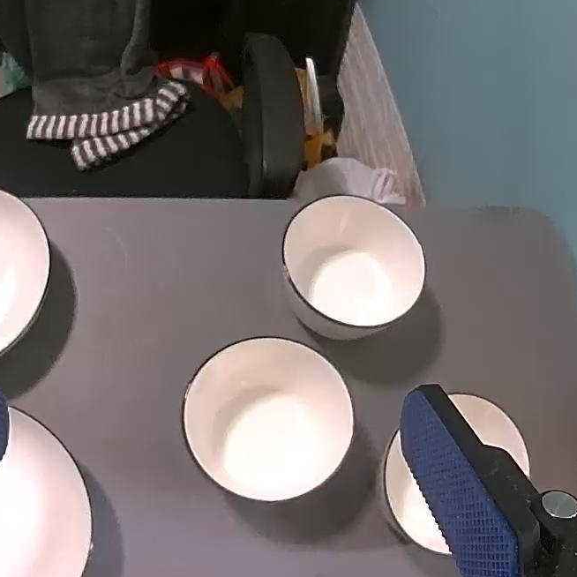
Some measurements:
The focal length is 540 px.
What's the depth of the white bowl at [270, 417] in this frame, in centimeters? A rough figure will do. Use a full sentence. The camera sees the white bowl at [270, 417] at a depth of 34 centimeters.
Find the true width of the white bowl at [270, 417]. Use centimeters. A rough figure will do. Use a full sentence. The width across the white bowl at [270, 417] works out to 10 centimeters.
